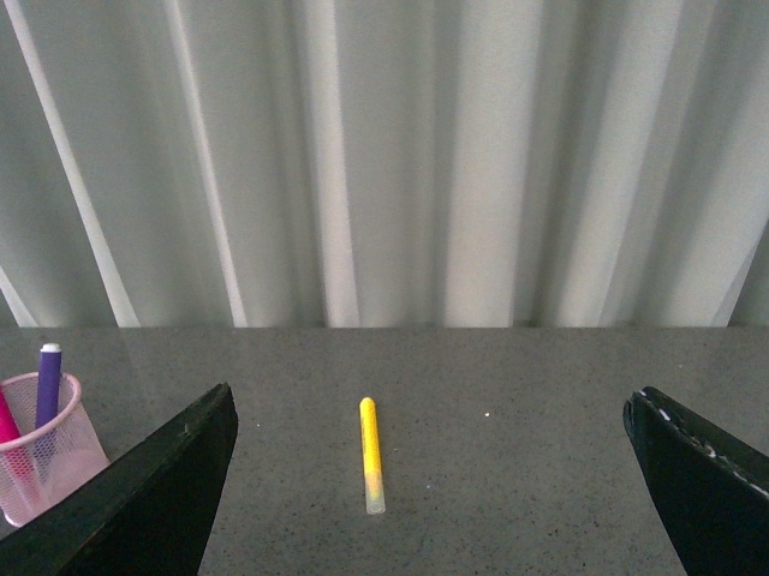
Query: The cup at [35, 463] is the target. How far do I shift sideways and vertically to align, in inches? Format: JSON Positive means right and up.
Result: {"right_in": -10.7, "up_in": -8.7}
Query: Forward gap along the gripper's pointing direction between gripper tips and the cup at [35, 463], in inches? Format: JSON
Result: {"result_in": 6.6}
